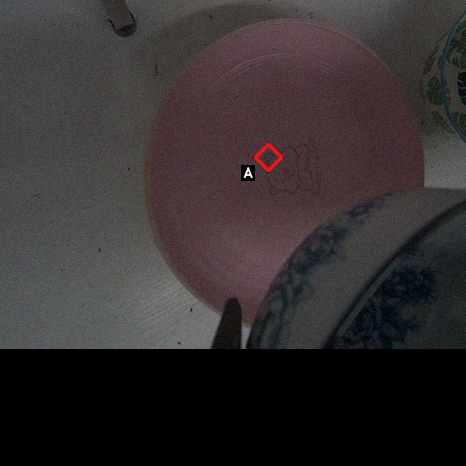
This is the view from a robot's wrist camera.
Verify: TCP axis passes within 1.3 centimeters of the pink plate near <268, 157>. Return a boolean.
false
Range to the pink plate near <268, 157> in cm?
22.6 centimeters
